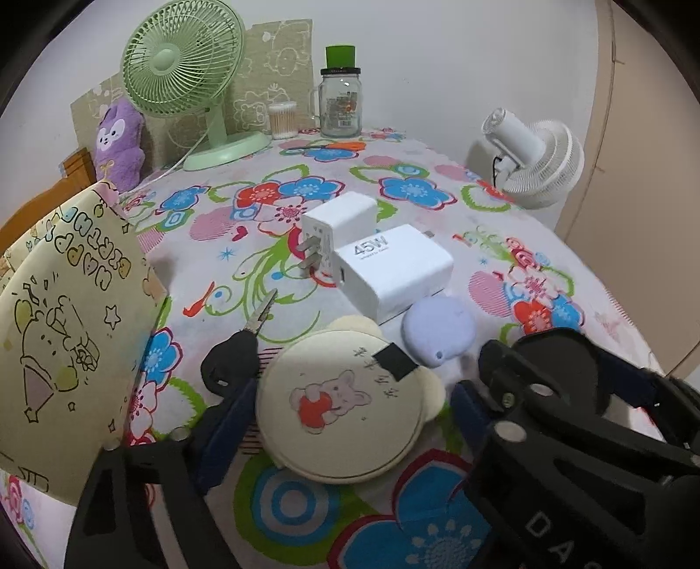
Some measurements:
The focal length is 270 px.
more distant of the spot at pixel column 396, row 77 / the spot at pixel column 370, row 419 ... spot at pixel column 396, row 77
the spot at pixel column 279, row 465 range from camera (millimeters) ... 95
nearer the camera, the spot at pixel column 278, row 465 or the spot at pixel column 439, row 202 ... spot at pixel column 278, row 465
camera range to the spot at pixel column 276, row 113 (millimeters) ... 409
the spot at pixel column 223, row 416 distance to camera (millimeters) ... 81
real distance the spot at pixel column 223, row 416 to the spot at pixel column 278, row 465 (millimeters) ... 35
